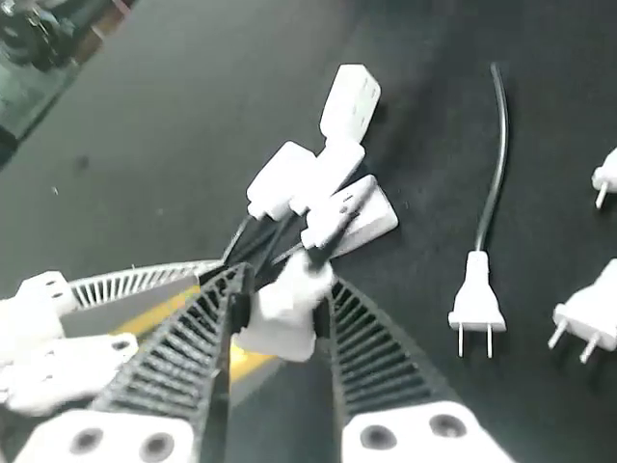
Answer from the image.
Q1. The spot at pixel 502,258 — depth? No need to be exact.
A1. 9 in.

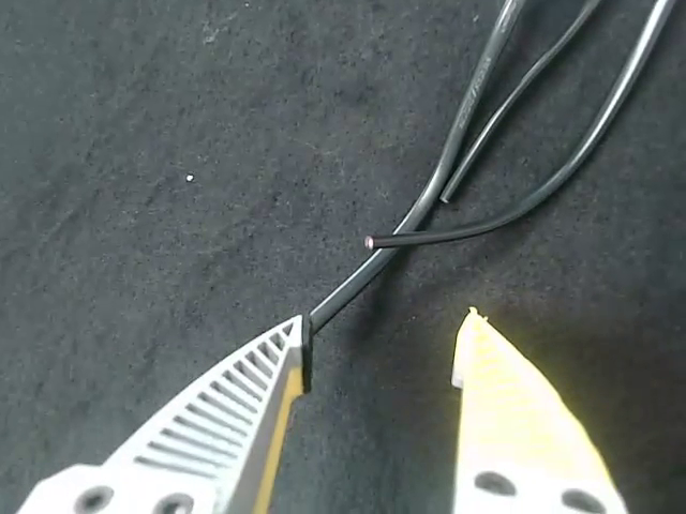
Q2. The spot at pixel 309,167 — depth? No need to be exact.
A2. 6 in.

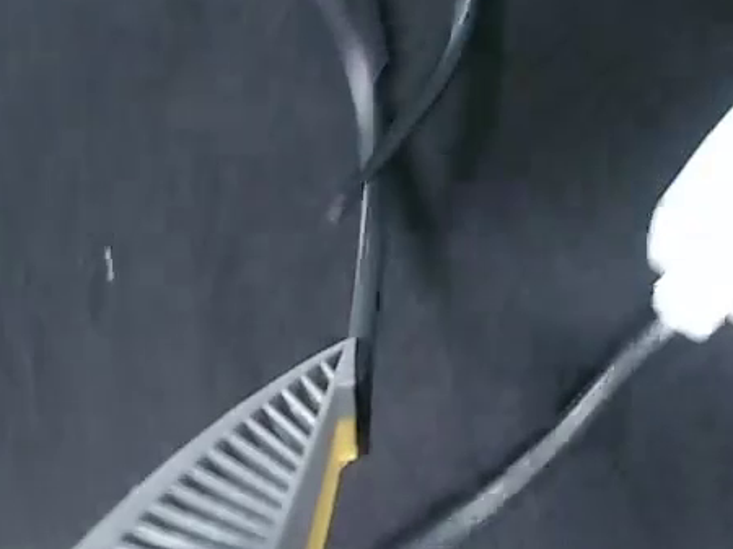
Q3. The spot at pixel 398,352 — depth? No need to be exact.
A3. 7 in.

